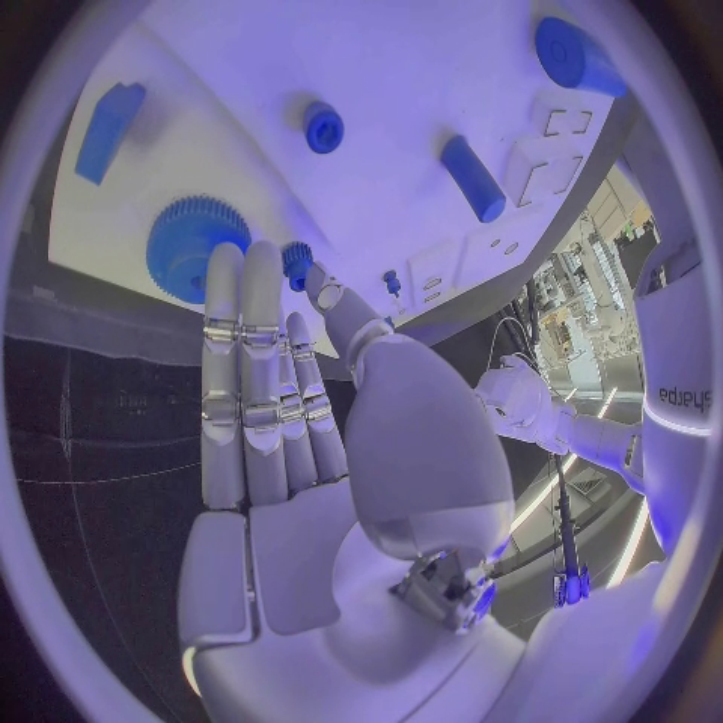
hey which is further back, the spot at (524,336) or the spot at (363,247)
Answer in a sentence.
The spot at (524,336) sits farther back.
is the camera less than 0.2m away from the spot at (288,193)
Reply YES or NO.
YES
i need the depth for the spot at (422,189)
Answer in a sentence.
The depth is 0.100m.
Which would the camera see as farther away: the spot at (526,353) or the spot at (436,252)? Answer in a sentence.
The spot at (526,353) is the farther one.
I want to know how far the spot at (225,164) is from the camera. Tell me briefly.
Around 0.062m.
